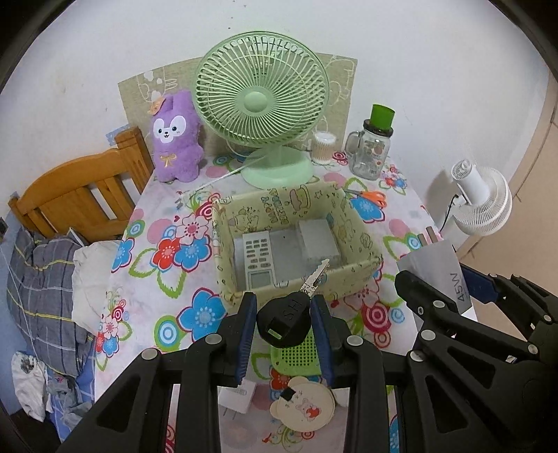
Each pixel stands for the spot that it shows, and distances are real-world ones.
[request] Between point (373,90) and point (228,234), how far is it?
[reply] 515 millimeters
[request] Quick one: depth of point (228,234)?
[reply] 325 millimeters
[request] quick check: point (293,277) or point (319,421) closer to cam?
[reply] point (319,421)
[request] Estimate the real-world distance between point (293,277) and point (436,123).
[reply] 680 millimeters
[request] Which is farther out, point (373,90) or point (303,121)?
[reply] point (373,90)
[request] Is point (436,123) or point (393,246) the nearer one?
[reply] point (393,246)
[request] what is distance between point (393,246) and point (319,421)
[reply] 325 millimeters
